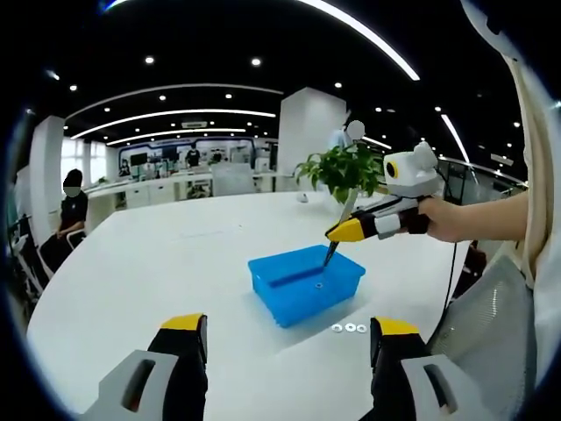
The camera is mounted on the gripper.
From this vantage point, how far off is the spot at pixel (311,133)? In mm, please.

2761 millimetres

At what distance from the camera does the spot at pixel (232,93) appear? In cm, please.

307.3 centimetres

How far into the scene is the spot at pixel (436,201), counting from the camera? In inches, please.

7.7 inches

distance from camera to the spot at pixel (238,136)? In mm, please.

4535 millimetres

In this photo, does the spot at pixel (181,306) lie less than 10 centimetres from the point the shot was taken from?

no

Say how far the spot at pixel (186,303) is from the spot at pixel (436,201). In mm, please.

409 millimetres

